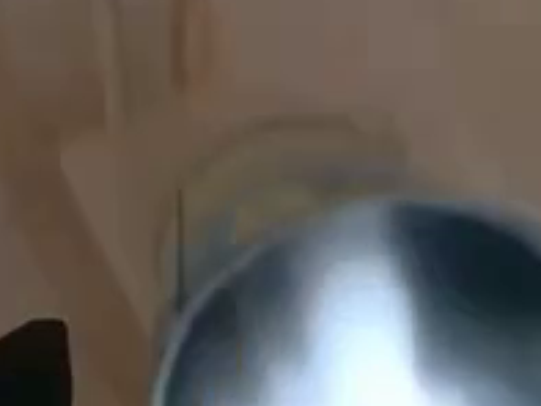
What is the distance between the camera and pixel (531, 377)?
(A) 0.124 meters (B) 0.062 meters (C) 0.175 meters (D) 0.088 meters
(A)
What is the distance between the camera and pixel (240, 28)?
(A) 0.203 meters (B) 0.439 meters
(A)
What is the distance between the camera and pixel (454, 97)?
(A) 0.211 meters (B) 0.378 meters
(A)
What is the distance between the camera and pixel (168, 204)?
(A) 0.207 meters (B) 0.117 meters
(A)
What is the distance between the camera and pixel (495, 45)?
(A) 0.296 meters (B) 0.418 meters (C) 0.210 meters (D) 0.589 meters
(C)
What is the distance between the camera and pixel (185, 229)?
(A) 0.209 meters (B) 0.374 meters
(A)
